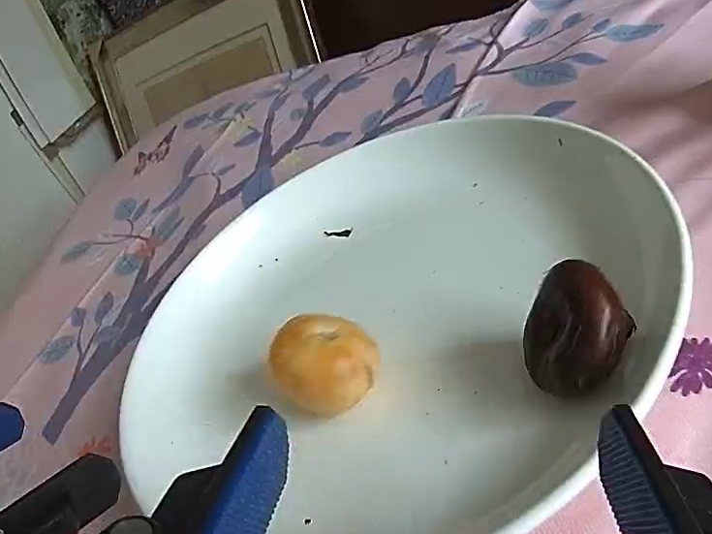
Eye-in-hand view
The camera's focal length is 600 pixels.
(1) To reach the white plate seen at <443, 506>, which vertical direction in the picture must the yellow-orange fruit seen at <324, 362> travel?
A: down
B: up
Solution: A: down
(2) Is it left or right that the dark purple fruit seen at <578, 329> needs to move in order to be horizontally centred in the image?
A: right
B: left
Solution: B: left
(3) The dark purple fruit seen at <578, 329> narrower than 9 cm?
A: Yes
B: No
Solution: A: Yes
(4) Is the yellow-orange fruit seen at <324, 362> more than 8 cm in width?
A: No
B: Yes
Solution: A: No
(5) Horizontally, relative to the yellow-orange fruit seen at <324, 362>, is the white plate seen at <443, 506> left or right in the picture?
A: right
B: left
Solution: A: right
